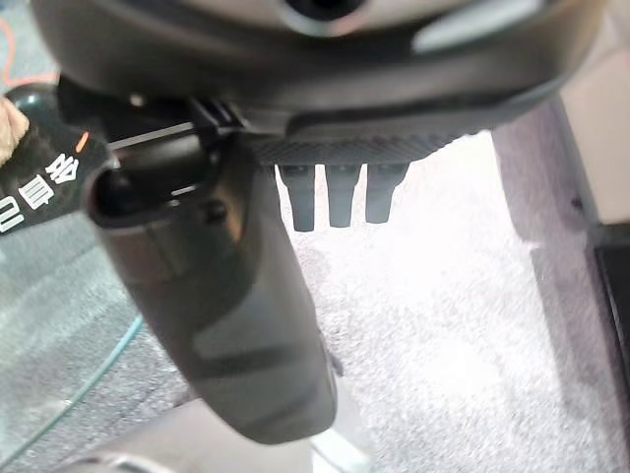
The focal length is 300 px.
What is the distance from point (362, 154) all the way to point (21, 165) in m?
0.382

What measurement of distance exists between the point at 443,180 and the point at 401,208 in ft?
0.397

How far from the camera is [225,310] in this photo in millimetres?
67

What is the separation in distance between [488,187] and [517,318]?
0.918ft

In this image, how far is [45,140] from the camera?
29.8 centimetres

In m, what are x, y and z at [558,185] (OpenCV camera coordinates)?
(0.541, -0.130, 0.661)

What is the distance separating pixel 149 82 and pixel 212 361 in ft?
0.201

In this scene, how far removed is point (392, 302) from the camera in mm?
576

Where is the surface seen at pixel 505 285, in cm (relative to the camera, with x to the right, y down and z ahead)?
(37.7, 8.1, 58.9)

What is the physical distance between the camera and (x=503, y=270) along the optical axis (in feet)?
1.959

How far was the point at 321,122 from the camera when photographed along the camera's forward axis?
2.05 inches

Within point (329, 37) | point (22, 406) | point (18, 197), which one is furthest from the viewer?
point (22, 406)

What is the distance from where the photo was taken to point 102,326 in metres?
0.587

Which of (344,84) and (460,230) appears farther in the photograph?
(460,230)

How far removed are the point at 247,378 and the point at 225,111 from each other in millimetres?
67

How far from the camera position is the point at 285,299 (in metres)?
0.076

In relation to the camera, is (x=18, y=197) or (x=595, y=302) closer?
(x=18, y=197)

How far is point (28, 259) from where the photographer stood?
1.984ft

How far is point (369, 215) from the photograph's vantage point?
0.427 feet

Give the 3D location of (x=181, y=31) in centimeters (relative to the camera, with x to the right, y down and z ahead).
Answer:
(-1.8, -2.9, 4.1)

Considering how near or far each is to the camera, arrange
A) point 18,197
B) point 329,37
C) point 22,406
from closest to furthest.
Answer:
point 329,37 → point 18,197 → point 22,406

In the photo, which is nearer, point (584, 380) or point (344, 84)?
point (344, 84)

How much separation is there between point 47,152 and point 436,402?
66.4cm
